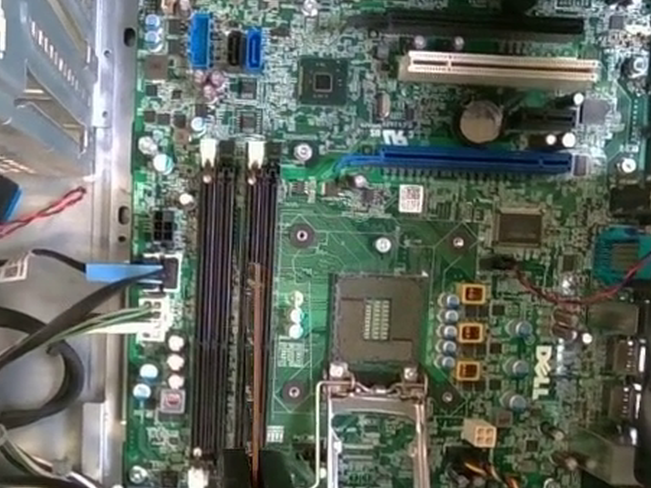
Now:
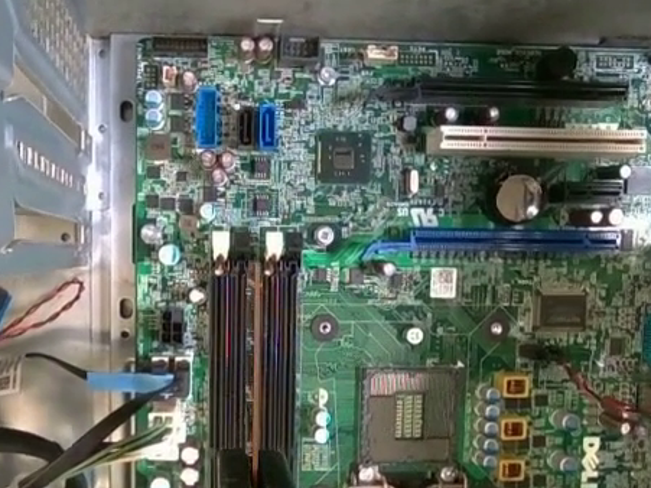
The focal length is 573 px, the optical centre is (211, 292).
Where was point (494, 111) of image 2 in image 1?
[459, 40]
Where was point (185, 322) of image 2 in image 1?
[175, 224]
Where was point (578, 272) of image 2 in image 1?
[535, 193]
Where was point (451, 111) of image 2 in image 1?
[419, 39]
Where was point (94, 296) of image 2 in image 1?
[96, 205]
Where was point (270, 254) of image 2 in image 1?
[252, 161]
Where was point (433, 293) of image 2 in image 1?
[402, 208]
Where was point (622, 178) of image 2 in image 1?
[576, 105]
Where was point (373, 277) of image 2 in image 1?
[347, 191]
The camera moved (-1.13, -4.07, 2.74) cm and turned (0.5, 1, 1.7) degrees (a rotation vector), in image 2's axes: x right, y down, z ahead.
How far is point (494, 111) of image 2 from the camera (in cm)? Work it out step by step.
Match in image 1: (459, 40)
Lens distortion: small
With the camera's turn undone = (459, 40) rotated by (-0.5, -1, -1.7) degrees = (439, 41)
Disparity in y = 41 − 111 = -70 px
Pixels from centre = 41 − 292 = -251 px
Depth = (focal length × move down − pixels from centre × move ahead) / disparity = (573 × (-4.07) − (-251) × 2.74) / (-70) = (-2332.11 − (-687.74)) / (-70) = -1644.37 / (-70) = 23.5 cm
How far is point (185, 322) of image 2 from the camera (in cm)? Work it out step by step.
Match in image 1: (175, 224)
Lens distortion: small
With the camera's turn undone = (175, 224) rotated by (-0.5, -1, -1.7) degrees = (163, 230)
Disparity in y = 230 − 322 = -92 px
Pixels from centre = 230 − 292 = -62 px
Depth = (focal length × move down − pixels from centre × move ahead) / disparity = (573 × (-4.07) − (-62) × 2.74) / (-92) = (-2332.11 − (-169.88)) / (-92) = -2162.23 / (-92) = 23.5 cm
